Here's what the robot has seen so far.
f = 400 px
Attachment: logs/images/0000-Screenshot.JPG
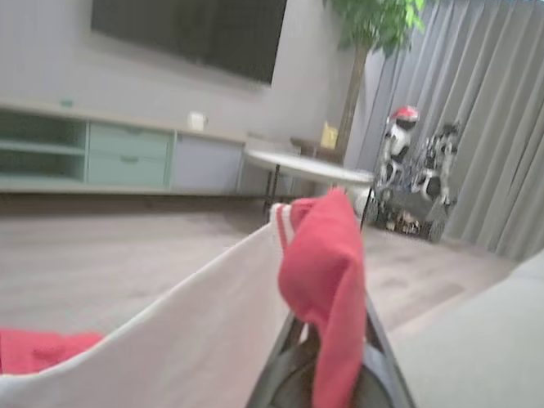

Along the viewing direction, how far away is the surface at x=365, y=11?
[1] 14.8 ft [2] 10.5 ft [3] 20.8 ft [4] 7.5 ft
[2]
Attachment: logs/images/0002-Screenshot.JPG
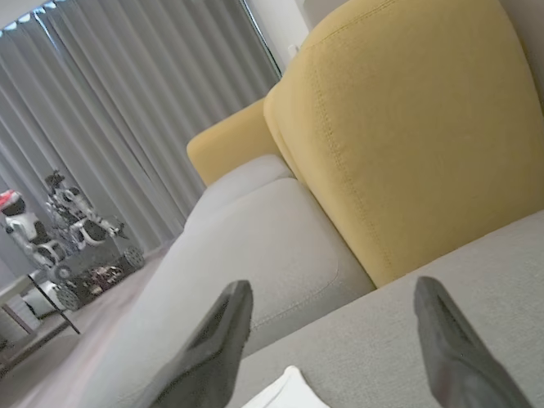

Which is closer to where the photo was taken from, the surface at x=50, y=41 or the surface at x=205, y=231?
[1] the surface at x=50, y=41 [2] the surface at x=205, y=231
[2]
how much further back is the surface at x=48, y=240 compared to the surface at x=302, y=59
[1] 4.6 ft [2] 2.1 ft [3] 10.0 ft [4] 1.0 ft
[3]
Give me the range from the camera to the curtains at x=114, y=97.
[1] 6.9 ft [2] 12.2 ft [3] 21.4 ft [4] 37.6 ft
[2]
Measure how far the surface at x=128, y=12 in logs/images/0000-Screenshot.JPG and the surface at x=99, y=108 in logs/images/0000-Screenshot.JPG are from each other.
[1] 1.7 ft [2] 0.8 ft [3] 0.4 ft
[1]
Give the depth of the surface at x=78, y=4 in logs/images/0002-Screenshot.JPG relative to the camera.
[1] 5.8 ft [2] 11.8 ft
[2]
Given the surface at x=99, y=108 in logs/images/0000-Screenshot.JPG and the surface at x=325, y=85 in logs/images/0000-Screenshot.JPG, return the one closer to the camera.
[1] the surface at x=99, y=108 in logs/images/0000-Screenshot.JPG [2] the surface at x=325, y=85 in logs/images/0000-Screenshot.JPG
[1]
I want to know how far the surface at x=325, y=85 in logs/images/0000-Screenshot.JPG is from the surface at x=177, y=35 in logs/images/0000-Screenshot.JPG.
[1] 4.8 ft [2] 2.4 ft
[1]
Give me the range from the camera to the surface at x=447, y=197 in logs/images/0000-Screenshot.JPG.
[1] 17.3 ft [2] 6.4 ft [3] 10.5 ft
[3]
